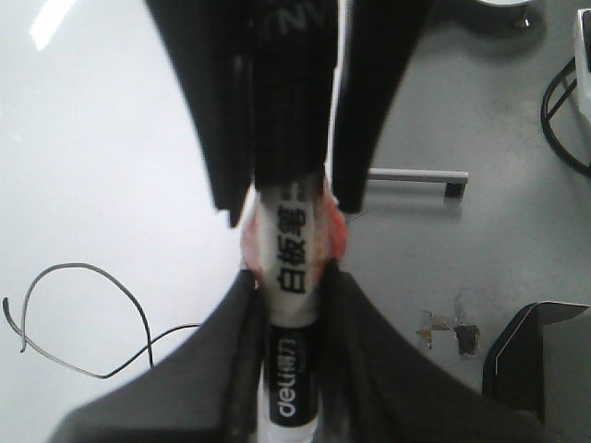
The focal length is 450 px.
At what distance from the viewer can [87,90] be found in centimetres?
36.1

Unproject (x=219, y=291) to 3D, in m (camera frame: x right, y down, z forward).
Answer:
(-0.069, 0.080, 0.403)

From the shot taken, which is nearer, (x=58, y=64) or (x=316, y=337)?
(x=316, y=337)

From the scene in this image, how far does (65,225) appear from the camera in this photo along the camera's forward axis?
333mm

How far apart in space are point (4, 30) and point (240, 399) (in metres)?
0.365

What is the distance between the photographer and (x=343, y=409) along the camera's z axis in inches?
3.19

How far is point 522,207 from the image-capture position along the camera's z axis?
116.4 centimetres

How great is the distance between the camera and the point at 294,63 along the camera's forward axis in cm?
9.0

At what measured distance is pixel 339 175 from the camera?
9.8 centimetres

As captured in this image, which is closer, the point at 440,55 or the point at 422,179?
the point at 422,179

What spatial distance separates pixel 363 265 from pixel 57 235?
94.0cm

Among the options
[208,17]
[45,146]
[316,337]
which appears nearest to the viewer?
[208,17]

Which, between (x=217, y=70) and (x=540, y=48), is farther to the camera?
(x=540, y=48)

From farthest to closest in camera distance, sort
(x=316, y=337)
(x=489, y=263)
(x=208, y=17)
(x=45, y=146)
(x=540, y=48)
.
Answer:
1. (x=540, y=48)
2. (x=489, y=263)
3. (x=45, y=146)
4. (x=316, y=337)
5. (x=208, y=17)

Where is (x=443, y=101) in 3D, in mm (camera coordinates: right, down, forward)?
(452, -307, 1396)

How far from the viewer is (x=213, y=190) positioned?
0.100 meters

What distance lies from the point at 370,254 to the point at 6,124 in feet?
3.232

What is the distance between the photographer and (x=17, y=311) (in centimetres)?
30.3

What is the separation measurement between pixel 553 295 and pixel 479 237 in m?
0.206

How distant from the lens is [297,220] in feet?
0.339

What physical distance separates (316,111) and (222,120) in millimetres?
20

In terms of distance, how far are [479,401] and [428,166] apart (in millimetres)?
1281

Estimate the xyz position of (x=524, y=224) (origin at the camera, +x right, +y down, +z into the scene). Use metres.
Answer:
(0.568, 0.059, 1.138)
